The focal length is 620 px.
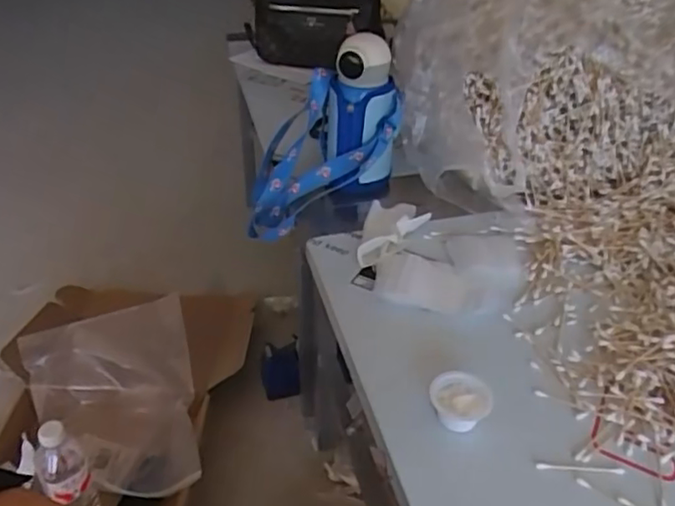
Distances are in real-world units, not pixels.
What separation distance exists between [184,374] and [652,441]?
742mm

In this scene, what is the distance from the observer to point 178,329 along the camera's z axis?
3.522 ft

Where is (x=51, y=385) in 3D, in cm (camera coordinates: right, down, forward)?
(-49.1, 22.6, 106.7)

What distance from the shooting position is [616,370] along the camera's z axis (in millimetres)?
611

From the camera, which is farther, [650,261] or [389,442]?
[650,261]

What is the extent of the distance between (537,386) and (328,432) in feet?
1.890

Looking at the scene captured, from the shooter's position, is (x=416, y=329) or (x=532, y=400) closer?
(x=532, y=400)

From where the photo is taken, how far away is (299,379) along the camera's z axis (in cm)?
113.3

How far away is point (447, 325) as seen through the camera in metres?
0.667

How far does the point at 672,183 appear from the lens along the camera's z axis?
32.37 inches

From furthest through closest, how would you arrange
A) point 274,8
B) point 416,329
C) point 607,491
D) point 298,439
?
1. point 274,8
2. point 298,439
3. point 416,329
4. point 607,491

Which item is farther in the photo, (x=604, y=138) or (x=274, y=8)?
(x=274, y=8)

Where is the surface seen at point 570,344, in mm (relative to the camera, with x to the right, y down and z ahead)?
(235, 92, 644)

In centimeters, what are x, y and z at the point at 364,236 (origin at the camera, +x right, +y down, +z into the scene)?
(3.3, -2.1, 77.3)

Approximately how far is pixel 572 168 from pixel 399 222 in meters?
0.249

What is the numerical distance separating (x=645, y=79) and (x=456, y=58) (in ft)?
0.783

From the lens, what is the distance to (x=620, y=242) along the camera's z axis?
757 mm

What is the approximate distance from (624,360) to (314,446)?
1.966 feet

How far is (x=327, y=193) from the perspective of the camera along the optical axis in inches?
33.45

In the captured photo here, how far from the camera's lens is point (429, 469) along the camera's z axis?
1.866 feet

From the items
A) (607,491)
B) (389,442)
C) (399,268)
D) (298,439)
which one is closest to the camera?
(607,491)

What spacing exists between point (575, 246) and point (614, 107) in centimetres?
20.2

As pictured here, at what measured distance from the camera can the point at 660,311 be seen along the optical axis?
0.675m
